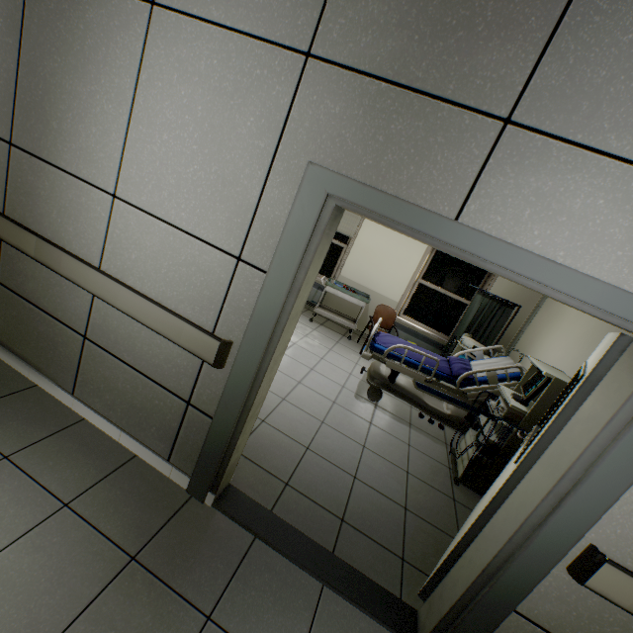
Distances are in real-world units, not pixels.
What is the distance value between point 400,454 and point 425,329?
3401mm

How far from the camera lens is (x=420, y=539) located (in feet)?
8.39

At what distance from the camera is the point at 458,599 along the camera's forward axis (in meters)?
1.69

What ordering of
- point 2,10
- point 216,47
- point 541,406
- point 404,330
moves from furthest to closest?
point 404,330
point 541,406
point 2,10
point 216,47

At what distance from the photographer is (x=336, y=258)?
22.2ft

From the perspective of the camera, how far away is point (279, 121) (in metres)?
1.54

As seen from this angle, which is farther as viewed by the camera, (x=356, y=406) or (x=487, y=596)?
(x=356, y=406)

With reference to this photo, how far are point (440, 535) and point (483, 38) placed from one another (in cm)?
330

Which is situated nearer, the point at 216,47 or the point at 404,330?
the point at 216,47

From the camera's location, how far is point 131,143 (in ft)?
5.95

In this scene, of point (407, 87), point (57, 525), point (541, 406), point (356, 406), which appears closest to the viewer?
point (407, 87)

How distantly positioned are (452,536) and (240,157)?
10.9 feet

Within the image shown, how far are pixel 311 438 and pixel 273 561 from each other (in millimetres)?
1237

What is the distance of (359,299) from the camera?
5977 millimetres

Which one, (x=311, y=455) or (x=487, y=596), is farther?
(x=311, y=455)

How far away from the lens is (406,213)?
1404 mm

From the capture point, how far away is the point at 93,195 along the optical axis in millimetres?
1964

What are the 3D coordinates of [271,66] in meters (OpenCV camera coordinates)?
(-0.21, -1.18, 1.50)

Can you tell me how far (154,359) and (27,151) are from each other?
5.22 ft

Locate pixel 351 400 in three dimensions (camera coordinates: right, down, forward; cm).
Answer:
(46, 110, 415)

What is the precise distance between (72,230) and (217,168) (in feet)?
3.79

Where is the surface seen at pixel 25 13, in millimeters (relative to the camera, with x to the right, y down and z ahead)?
(-1725, -1795, 1874)

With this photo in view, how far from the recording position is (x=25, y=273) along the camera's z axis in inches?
89.8
